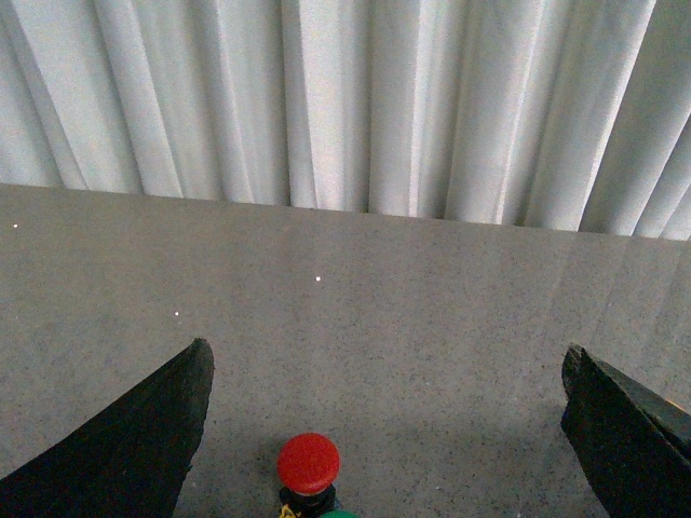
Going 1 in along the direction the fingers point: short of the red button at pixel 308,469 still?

Yes.

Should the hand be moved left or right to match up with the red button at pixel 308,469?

Left.

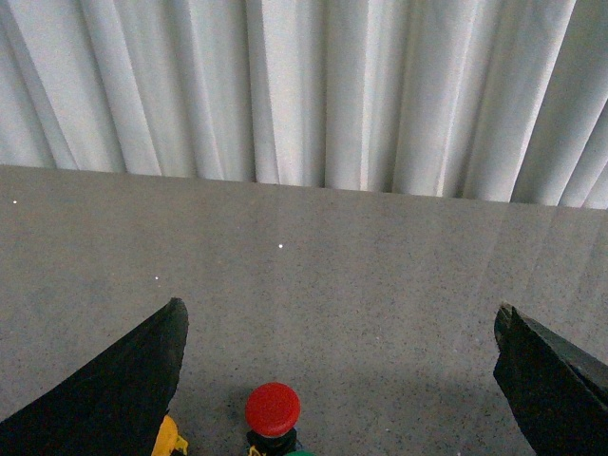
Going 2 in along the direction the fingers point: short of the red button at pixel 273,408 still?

Yes.

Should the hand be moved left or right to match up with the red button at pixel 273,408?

Left.

